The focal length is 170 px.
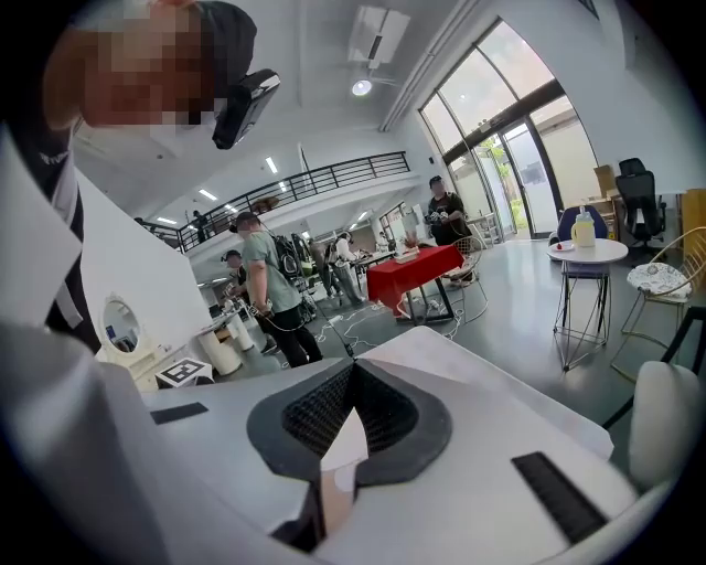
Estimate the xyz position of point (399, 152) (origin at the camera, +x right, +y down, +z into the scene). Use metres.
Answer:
(1.437, -3.972, 4.561)

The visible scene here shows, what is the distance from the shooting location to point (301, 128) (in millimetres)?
4013

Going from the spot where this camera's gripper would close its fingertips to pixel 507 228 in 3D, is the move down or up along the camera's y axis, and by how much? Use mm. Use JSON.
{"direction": "up", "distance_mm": 1141}

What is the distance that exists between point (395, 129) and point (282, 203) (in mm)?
4393

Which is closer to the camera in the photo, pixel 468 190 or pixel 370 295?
pixel 370 295

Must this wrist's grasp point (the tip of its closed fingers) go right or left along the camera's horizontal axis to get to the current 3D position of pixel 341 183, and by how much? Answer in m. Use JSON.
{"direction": "left", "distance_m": 0.391}

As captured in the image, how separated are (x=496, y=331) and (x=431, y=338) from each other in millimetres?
1121

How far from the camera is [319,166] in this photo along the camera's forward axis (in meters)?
4.420

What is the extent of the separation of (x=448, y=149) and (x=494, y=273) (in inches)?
139.34

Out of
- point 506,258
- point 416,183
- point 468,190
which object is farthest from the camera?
point 416,183

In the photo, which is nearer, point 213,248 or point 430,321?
point 430,321

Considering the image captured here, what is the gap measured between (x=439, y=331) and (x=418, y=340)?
114.1 cm

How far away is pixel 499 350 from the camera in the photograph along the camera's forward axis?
3.036 feet

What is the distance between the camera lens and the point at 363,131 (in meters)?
4.394

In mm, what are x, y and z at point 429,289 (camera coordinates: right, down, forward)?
(1177, 209, 2505)

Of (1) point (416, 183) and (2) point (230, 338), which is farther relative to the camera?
(1) point (416, 183)

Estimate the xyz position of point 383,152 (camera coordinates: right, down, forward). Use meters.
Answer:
(0.896, -3.931, 4.571)

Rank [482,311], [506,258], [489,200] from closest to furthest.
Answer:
[482,311], [506,258], [489,200]

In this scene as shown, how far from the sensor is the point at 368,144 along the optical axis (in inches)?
176.38

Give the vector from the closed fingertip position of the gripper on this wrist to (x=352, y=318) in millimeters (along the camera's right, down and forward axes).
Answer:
(-35, 607, 2473)

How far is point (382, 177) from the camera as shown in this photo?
4400mm

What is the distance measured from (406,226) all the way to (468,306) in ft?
14.839

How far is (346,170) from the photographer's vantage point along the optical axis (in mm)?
4475

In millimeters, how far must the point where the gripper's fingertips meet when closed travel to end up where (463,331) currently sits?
1588

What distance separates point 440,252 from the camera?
1345mm

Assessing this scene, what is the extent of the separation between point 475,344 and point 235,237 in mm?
5342

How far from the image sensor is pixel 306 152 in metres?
4.285
